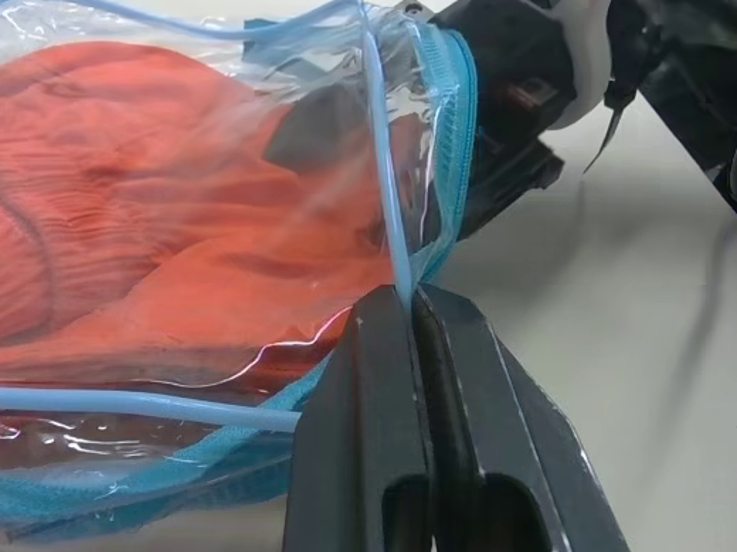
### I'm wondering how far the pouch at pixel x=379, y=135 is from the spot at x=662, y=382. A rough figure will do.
13 centimetres

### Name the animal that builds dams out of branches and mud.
The beaver

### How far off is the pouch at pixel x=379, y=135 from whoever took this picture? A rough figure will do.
12 centimetres

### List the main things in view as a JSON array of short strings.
["clear plastic pouch with blue edging", "orange-red fabric", "black gripper jaws", "another black robot gripper or arm", "pale tabletop"]

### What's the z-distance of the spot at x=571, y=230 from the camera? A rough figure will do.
25 centimetres

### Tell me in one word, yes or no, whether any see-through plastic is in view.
Yes

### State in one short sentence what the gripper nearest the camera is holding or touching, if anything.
The gripper is pinching the light blue edge of a clear plastic pouch.

